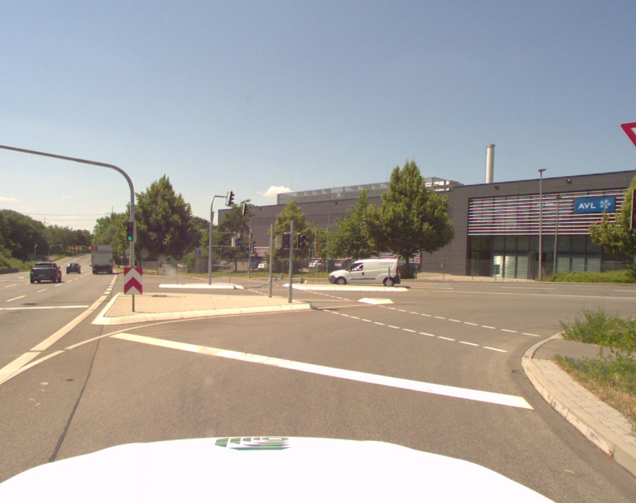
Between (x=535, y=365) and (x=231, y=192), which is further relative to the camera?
(x=231, y=192)

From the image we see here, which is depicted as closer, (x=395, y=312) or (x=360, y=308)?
(x=395, y=312)

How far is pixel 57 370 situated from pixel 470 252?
61.4 metres

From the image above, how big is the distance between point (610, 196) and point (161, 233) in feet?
157

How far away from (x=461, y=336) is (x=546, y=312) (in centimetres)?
955

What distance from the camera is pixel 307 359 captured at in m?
7.50

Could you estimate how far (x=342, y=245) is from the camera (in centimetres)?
5070

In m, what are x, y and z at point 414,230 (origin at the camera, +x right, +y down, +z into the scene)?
(7.24, -1.62, 37.44)

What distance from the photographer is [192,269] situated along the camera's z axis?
67691 mm

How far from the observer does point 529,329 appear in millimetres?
13998

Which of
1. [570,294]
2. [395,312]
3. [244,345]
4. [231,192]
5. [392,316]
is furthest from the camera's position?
[231,192]

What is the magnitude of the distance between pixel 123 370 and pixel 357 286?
23.6 m

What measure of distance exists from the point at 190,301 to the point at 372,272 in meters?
16.9

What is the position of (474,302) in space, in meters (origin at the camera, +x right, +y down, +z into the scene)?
(6.95, 2.36, 22.22)

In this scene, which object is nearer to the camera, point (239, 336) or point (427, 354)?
point (427, 354)

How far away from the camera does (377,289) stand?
28.2 metres

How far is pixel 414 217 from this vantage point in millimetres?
37369

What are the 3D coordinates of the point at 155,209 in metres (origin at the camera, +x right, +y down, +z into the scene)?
(-18.68, -4.68, 49.13)

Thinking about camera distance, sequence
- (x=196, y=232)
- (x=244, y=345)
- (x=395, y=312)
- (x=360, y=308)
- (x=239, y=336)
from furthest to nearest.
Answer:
1. (x=196, y=232)
2. (x=360, y=308)
3. (x=395, y=312)
4. (x=239, y=336)
5. (x=244, y=345)

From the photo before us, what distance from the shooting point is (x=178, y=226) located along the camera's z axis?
163 ft

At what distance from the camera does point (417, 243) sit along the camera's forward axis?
127ft

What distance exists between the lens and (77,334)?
8.73 m

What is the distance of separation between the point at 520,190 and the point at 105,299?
174ft
